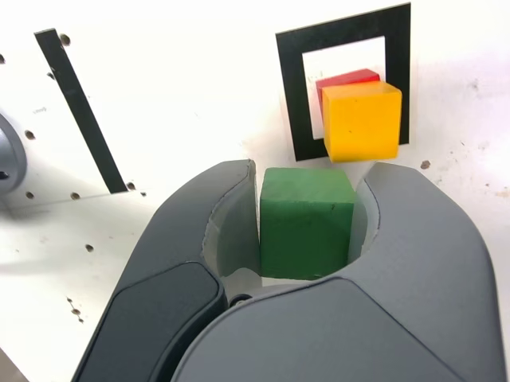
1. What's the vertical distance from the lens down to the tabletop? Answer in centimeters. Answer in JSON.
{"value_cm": 26.5}
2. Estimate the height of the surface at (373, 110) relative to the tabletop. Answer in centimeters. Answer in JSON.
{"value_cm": 7.9}
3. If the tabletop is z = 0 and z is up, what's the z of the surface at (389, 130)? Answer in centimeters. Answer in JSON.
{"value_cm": 7.9}
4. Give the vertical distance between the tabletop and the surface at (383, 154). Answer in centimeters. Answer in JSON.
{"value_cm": 7.8}
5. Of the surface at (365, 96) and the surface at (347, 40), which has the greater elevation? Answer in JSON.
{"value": "surface at (365, 96)"}
